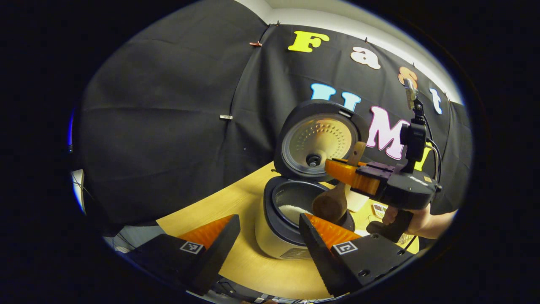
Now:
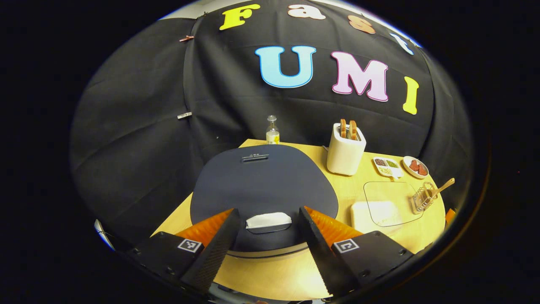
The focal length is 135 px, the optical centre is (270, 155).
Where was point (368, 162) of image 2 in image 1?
[369, 206]
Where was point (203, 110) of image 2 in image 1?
[243, 119]
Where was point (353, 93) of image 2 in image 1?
[375, 147]
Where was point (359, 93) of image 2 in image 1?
[380, 148]
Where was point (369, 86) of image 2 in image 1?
[390, 144]
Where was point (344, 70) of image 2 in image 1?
[376, 125]
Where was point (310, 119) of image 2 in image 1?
hidden
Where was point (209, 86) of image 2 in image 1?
[259, 101]
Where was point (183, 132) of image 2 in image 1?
[218, 132]
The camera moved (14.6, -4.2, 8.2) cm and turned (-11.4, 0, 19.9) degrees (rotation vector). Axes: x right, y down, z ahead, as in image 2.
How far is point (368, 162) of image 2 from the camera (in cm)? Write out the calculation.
Match in image 1: (369, 206)
Lens distortion: too large to triangulate
Estimated depth ≈ 53.7 cm
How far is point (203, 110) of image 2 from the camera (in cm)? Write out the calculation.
Match in image 1: (243, 119)
Lens distortion: too large to triangulate
Estimated depth ≈ 79.2 cm
